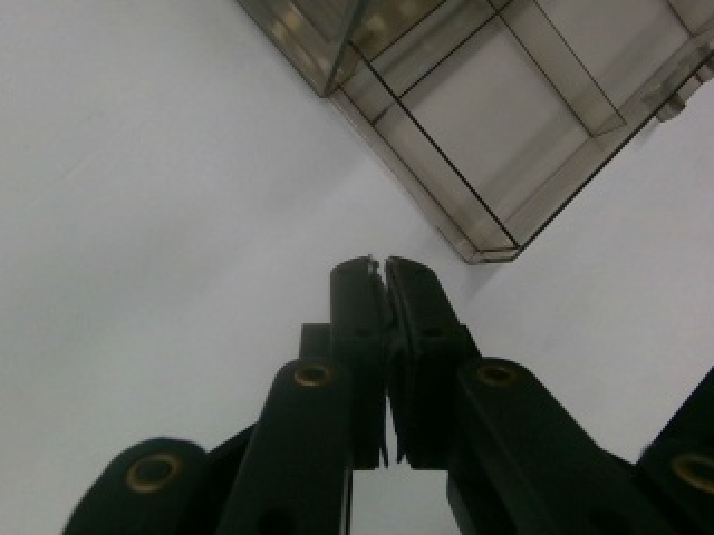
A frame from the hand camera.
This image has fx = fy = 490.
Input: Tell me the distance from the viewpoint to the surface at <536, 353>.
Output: 0.197 meters
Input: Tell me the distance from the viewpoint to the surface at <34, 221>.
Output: 0.155 meters
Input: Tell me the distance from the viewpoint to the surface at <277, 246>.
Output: 0.174 meters
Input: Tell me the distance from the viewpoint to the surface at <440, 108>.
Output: 0.192 meters
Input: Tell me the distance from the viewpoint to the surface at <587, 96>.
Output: 0.208 meters
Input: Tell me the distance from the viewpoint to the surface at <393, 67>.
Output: 0.187 meters
